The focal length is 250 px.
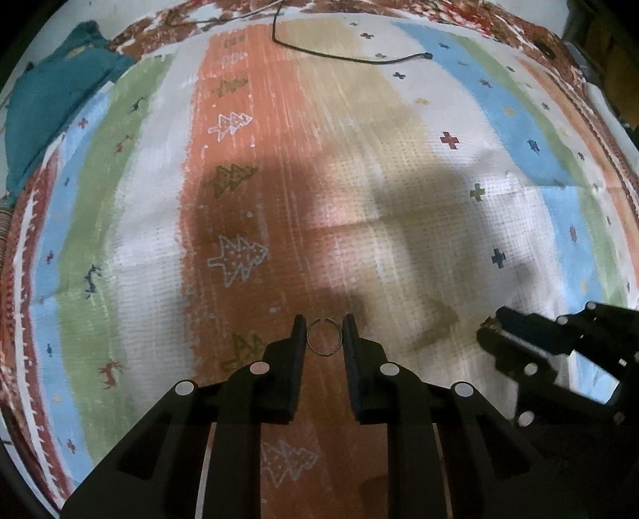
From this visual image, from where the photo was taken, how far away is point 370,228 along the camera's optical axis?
0.16 meters

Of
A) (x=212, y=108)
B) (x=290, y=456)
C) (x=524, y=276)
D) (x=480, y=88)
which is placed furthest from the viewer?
(x=480, y=88)

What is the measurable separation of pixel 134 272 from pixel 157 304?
35 mm

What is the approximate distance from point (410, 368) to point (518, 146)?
263 millimetres

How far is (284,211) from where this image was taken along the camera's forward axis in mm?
163

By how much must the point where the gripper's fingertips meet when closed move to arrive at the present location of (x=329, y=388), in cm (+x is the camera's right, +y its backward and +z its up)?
(0.4, -0.2, -3.9)

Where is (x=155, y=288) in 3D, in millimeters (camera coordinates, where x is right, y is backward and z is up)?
(-118, -144, -18)

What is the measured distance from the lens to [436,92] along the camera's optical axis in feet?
0.67

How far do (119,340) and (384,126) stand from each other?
0.28 metres

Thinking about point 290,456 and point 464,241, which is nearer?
point 290,456

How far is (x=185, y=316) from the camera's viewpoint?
0.14 m

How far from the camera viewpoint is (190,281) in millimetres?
147

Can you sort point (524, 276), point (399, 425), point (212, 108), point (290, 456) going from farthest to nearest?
point (212, 108) → point (524, 276) → point (290, 456) → point (399, 425)

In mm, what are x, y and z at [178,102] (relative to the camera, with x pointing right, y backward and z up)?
(-163, -197, 182)

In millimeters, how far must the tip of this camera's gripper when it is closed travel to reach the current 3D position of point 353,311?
25

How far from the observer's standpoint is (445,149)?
17.9cm

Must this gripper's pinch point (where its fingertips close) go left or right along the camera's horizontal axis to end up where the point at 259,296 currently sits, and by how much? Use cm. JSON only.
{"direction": "left", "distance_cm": 3.9}

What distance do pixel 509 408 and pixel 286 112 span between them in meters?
0.31

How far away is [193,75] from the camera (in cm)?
21.0

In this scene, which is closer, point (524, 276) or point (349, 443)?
point (349, 443)

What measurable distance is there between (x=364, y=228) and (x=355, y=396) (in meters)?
0.12

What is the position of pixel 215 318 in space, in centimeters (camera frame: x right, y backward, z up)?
(-6.8, -14.1, -3.5)

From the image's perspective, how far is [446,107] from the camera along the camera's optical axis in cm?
19.7

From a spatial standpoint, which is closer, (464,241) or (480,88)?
(464,241)

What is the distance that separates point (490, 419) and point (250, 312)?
0.14 metres

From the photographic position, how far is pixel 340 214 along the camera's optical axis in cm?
16.4

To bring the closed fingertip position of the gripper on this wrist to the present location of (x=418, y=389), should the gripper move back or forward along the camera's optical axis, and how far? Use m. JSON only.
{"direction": "back", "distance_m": 0.067}
